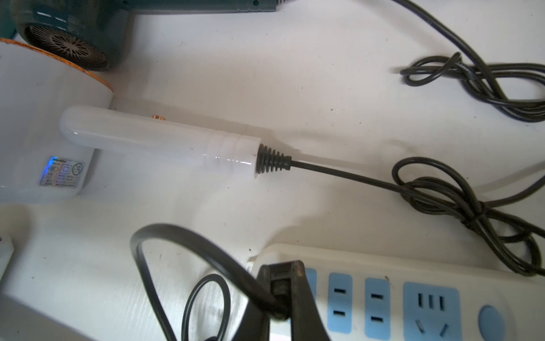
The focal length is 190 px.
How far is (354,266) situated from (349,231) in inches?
1.23

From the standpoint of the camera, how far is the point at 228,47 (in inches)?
8.15

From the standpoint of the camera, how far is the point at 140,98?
20.7cm

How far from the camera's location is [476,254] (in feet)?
0.490

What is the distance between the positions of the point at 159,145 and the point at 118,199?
0.263 feet

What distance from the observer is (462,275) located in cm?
12.6

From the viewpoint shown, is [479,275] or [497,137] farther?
[497,137]

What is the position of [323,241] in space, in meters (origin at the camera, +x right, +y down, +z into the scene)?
(0.040, 0.059, 0.162)

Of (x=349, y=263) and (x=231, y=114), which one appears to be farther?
(x=231, y=114)

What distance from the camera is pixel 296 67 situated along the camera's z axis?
0.194 meters

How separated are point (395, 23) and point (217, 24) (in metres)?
0.187

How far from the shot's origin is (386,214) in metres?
0.160

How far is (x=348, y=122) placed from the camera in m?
0.177

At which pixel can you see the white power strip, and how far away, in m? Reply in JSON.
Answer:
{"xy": [383, 266], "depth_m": 0.133}

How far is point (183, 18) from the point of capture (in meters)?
0.220

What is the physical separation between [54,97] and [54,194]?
2.93 inches

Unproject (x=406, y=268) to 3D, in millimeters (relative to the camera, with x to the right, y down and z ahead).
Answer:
(89, 65, 131)

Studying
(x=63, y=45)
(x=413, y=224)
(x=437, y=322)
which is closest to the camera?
(x=437, y=322)
